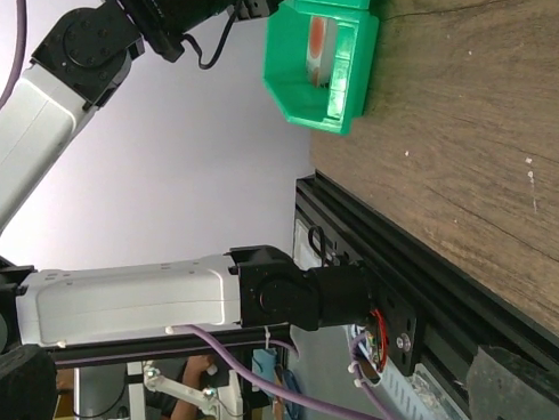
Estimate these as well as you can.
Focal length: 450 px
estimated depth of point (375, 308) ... 17.5 inches
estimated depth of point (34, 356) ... 3.3 inches
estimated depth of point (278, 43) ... 22.0 inches
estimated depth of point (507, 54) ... 11.1 inches
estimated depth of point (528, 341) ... 11.0 inches
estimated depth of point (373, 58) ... 17.8 inches
